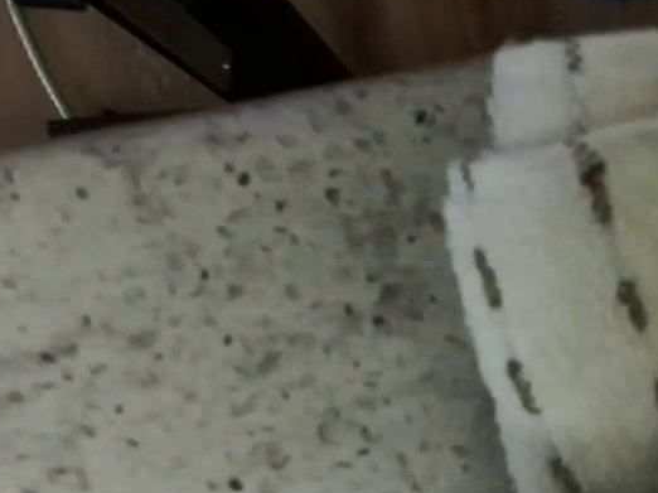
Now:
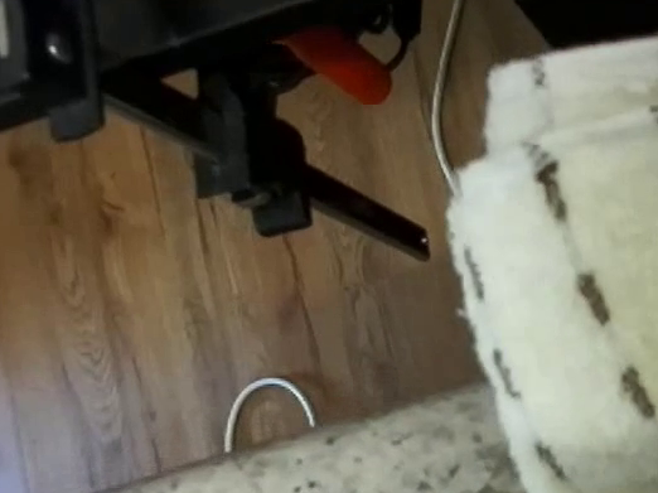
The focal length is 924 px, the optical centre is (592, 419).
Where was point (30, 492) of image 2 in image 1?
out of view
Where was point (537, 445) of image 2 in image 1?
moved
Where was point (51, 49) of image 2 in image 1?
out of view
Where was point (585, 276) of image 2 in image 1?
moved
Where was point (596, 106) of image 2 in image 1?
moved
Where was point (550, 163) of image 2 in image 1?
moved
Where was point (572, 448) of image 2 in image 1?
moved
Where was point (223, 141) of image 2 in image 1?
out of view
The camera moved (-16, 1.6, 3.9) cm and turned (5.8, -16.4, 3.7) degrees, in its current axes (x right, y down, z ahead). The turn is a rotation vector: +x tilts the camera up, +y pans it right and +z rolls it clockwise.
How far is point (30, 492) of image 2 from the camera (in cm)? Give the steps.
Same point in image 1: out of view, so can't triangulate
Depth ≈ 133.7 cm
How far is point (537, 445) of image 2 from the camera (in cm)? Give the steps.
Same point in image 1: it moved, so can't triangulate
Depth ≈ 15.5 cm
